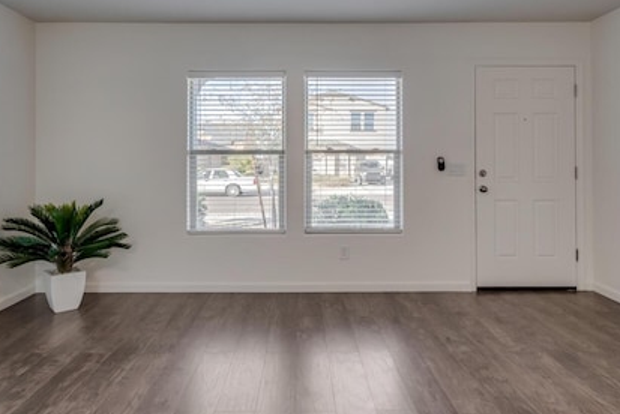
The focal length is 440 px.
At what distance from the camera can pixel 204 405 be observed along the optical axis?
2.29 metres

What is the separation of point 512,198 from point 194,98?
3.15 m

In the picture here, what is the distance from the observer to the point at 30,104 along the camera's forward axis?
3.90m

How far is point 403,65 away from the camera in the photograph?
4107 millimetres

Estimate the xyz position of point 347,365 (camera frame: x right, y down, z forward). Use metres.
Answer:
(0.22, 0.93, 2.76)

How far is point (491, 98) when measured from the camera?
13.7 feet

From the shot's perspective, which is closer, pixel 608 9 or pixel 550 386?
pixel 550 386

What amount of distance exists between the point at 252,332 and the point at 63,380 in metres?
1.22

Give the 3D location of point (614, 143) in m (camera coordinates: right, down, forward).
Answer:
(2.63, -0.57, 3.94)

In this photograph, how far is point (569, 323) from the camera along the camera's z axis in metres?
3.54

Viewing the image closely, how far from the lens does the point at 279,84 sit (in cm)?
409

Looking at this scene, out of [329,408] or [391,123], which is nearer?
[329,408]

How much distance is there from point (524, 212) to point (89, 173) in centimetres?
411

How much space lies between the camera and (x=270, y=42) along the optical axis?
403 centimetres

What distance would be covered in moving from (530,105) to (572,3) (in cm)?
93

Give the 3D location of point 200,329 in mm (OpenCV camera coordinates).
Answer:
(-810, 881, 3291)

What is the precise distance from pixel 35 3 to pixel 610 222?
5.28 meters

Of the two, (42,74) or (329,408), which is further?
(42,74)

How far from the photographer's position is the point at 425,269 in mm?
4281

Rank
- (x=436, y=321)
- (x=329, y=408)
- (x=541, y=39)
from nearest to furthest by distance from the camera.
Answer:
(x=329, y=408)
(x=436, y=321)
(x=541, y=39)

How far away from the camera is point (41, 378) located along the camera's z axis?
252cm

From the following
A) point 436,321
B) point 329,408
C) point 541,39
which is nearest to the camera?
point 329,408

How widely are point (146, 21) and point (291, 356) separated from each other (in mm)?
3177
